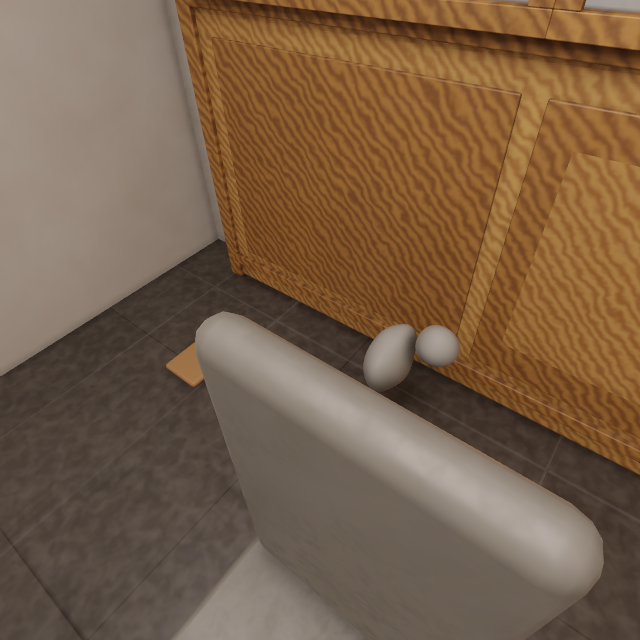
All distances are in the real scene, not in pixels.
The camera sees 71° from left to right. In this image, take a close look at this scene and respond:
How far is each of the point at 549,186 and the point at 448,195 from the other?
269mm

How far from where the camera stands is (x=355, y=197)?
4.906ft

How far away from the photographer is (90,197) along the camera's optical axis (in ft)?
5.97

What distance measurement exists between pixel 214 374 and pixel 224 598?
58.6 cm

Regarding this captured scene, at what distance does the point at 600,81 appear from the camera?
3.021 feet

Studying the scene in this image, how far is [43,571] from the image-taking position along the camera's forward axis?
1.30m

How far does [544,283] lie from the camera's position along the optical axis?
1.25 meters

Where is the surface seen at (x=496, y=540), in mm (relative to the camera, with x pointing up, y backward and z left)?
(-159, -323, -127)

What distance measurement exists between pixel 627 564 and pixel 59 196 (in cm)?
225.7

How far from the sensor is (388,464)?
0.36 metres

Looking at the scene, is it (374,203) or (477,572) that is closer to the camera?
(477,572)

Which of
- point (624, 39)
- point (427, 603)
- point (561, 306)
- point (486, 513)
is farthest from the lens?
point (561, 306)

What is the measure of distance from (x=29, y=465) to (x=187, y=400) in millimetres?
558

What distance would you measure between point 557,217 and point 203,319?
1.47 m

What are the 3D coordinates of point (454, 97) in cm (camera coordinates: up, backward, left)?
(55.3, -111.0, -33.4)

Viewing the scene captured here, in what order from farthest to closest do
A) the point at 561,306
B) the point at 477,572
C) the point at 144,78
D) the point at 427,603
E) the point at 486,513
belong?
the point at 144,78 → the point at 561,306 → the point at 427,603 → the point at 477,572 → the point at 486,513

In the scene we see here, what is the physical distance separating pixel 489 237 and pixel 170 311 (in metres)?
1.44

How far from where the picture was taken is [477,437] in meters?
1.57

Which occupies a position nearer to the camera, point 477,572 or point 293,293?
point 477,572

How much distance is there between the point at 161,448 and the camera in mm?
1573

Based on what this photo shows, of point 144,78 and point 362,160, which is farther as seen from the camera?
point 144,78

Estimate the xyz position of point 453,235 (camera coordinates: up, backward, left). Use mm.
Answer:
(254, -1342, -401)

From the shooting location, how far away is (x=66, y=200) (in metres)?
1.75
